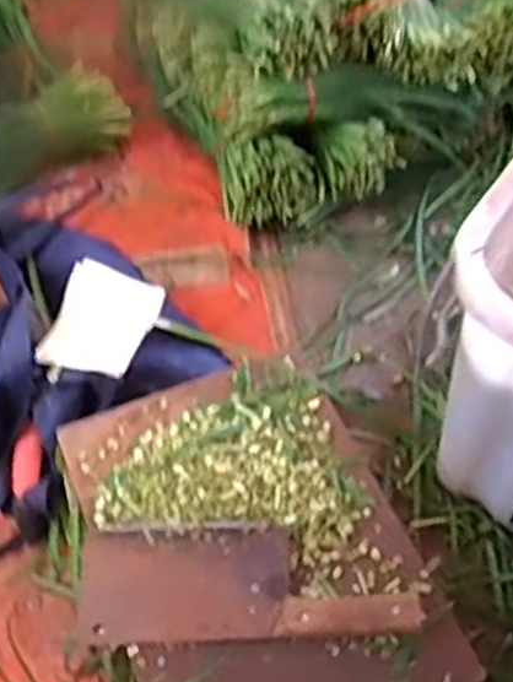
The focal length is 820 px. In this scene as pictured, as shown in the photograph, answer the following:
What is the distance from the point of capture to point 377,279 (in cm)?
109.3

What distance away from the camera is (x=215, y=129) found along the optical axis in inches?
44.28

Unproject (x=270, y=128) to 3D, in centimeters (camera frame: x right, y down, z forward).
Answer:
(1.8, -27.1, 103.4)

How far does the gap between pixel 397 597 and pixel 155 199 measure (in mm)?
710

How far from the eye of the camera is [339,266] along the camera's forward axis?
3.643 feet

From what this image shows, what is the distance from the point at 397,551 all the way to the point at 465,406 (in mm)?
149

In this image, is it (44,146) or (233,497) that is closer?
(233,497)

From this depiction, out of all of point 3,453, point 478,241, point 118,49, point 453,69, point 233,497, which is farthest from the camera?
point 118,49

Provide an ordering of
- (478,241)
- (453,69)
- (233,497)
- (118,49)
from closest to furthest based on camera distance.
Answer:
(478,241)
(233,497)
(453,69)
(118,49)

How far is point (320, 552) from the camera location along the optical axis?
2.429ft

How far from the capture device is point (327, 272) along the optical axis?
1112mm

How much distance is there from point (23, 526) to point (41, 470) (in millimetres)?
63

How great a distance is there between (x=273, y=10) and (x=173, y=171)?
0.33 metres

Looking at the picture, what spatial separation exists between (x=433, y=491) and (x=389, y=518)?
17.8cm

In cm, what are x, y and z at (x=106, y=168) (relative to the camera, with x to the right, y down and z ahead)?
(-22.9, -26.3, 124.1)

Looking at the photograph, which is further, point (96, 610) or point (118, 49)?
point (118, 49)

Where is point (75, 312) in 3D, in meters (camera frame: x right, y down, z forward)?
(-0.195, -0.032, 0.885)

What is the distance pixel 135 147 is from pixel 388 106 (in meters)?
0.41

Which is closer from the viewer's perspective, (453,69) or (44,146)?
(453,69)

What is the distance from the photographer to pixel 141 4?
1.24 meters

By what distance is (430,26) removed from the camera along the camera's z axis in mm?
1036

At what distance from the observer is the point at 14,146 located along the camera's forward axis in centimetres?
119.4

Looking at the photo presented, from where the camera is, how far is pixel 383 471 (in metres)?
0.94
